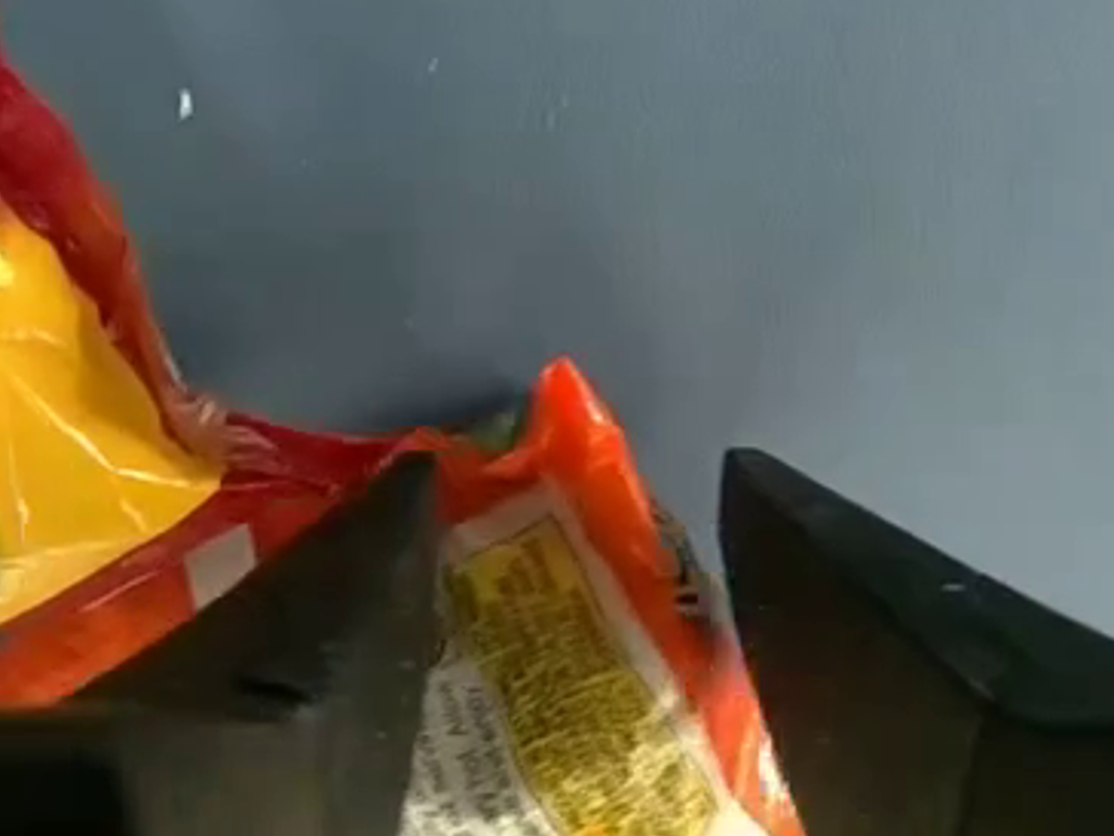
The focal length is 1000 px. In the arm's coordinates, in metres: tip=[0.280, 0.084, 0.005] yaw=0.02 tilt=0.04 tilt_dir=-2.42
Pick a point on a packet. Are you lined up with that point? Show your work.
Packet: at (598, 782)
Going straight down, the gripper lands at: (609, 509)
Error right in the picture ≈ -0.002 m
Error up in the picture ≈ -0.010 m
Picture right, in the arm's axes = (cos(yaw), sin(yaw)) = (cos(0.02), sin(0.02)) = (1.000, 0.020)
Picture up, in the arm's axes = (-sin(yaw), cos(yaw)) = (-0.020, 1.000)
Move = error right · picture right + error up · picture up = -0.002 · (1.000, 0.020) + (-0.010) · (-0.020, 1.000) = (-0.002, -0.010) m
Target = tip + move = (0.280, 0.084) + (-0.002, -0.010) = (0.278, 0.074) m
Length of the move = √((-0.002)² + (-0.010)²) = 0.010 m
Lined up (within 0.02 m)? 0.010 < 0.02, so yes
